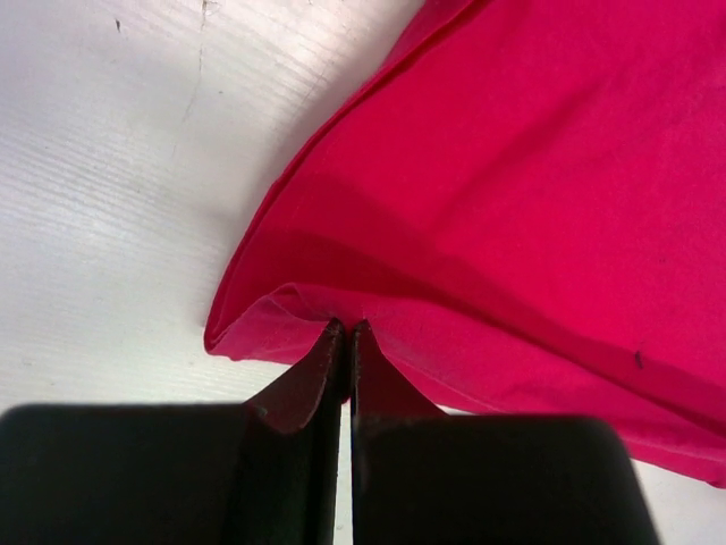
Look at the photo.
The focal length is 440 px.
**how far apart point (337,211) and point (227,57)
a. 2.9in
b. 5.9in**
a. 2.9in

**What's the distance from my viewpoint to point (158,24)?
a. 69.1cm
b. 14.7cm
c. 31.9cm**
b. 14.7cm

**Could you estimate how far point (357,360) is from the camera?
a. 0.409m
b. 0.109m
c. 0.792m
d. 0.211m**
b. 0.109m

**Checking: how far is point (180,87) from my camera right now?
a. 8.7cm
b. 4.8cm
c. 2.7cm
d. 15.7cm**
d. 15.7cm

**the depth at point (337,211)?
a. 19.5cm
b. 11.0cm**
a. 19.5cm

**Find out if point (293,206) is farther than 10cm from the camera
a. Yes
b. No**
a. Yes

